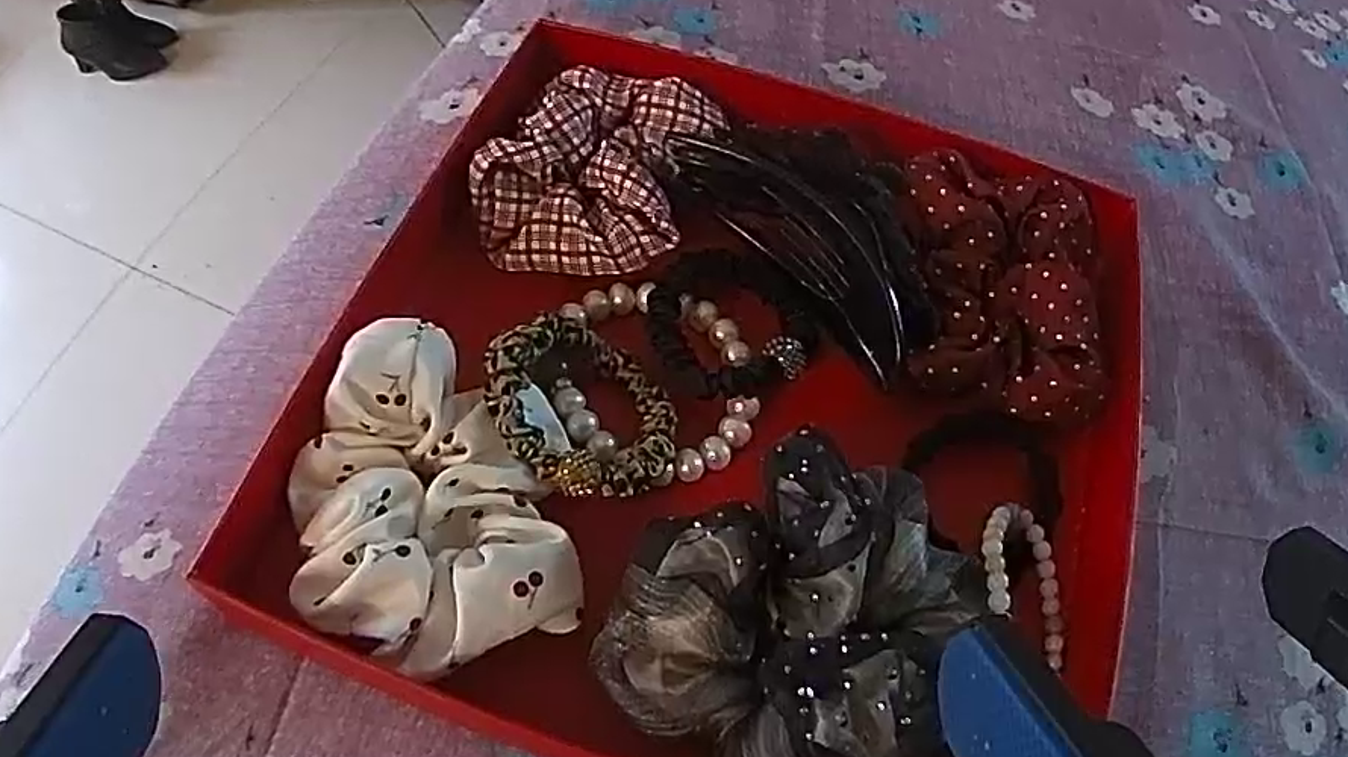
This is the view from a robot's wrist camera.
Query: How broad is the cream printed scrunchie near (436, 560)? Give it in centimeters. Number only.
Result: 6
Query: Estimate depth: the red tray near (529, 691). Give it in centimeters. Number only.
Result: 23
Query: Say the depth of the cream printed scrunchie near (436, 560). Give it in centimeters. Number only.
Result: 23
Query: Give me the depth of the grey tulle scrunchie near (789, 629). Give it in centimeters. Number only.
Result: 20
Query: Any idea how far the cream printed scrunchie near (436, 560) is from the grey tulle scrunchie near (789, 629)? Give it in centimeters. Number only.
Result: 9
